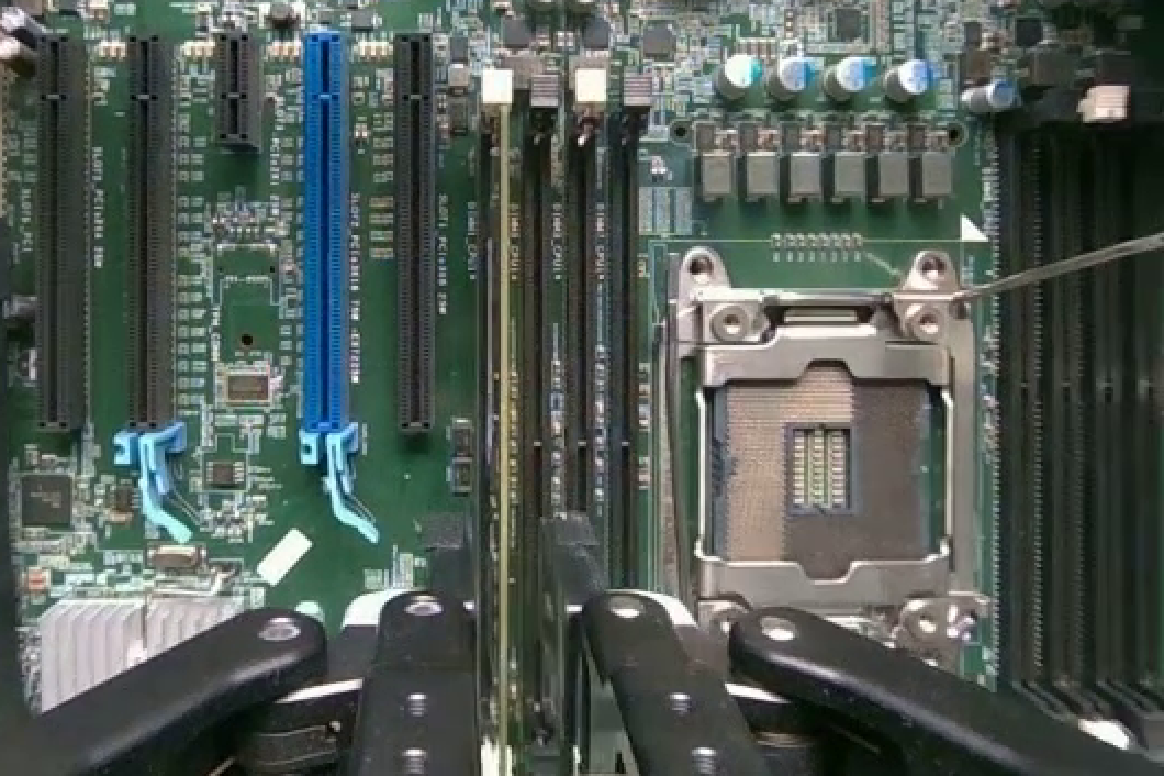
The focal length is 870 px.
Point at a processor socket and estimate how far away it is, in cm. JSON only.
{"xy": [822, 467], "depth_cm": 20.7}
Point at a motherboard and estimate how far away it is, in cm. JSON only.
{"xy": [583, 207], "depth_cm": 20.8}
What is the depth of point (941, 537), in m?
0.207
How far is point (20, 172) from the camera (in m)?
0.206
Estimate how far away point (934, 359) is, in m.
0.204
